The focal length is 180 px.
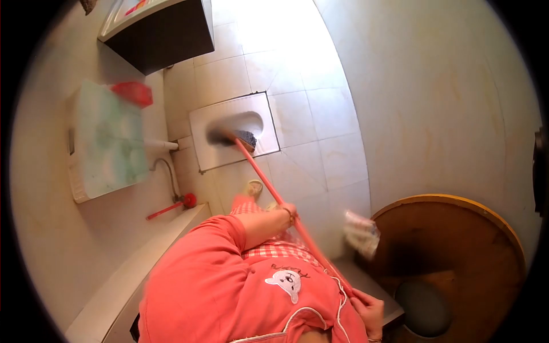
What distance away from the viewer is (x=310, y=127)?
130.3cm

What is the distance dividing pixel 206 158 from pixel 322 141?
0.894 m

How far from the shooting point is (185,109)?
3.871 ft

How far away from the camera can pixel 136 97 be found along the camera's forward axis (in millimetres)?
621

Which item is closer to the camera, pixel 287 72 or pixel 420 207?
pixel 420 207

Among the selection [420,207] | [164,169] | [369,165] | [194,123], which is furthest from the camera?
[369,165]

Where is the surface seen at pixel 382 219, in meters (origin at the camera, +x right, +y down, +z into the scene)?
(0.715, 0.323, 1.031)

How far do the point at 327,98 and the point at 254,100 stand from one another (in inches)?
22.69

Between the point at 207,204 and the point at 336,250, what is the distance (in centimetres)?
120.4

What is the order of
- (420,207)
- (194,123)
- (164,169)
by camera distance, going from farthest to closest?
(194,123) > (164,169) > (420,207)

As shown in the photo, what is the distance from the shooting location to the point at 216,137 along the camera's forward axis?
1.250 metres

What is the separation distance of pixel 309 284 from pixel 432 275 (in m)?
1.070

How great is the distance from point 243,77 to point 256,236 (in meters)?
1.201

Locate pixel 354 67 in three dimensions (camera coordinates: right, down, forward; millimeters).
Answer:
(623, -853, 1148)

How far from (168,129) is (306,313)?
1.444 metres

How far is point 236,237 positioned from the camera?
32.1cm

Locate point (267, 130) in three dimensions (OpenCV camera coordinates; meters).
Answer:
(-0.079, -0.310, 1.266)

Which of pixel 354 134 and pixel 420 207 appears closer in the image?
pixel 420 207

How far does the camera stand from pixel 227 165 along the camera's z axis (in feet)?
4.307

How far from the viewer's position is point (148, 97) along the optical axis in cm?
66.3

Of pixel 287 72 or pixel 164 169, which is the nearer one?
pixel 164 169

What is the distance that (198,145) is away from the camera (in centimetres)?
123.5

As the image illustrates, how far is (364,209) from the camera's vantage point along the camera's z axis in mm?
1446
